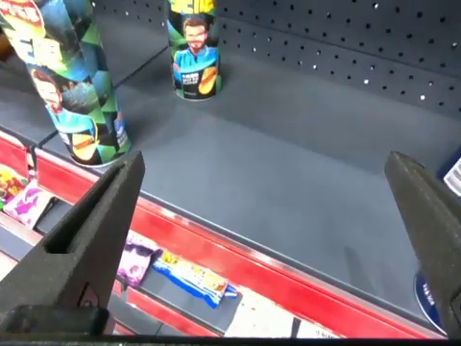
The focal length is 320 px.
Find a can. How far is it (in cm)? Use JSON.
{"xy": [49, 27], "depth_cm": 22.0}
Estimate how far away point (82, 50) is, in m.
0.24
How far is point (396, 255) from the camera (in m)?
0.28
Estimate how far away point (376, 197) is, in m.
0.33
